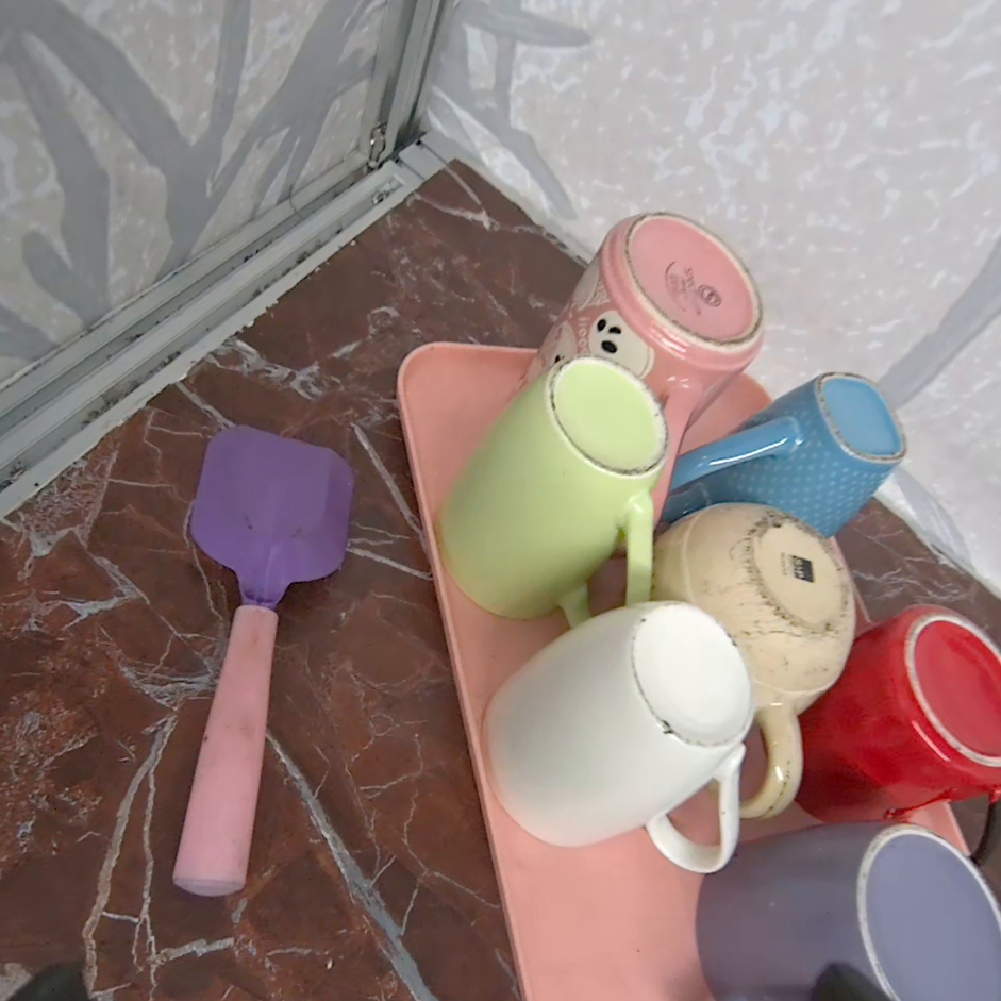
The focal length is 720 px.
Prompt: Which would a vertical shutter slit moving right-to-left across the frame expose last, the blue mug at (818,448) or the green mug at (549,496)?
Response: The green mug.

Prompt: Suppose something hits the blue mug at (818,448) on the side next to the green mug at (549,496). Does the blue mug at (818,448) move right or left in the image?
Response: Right.

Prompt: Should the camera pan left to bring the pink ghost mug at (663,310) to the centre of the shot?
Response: No.

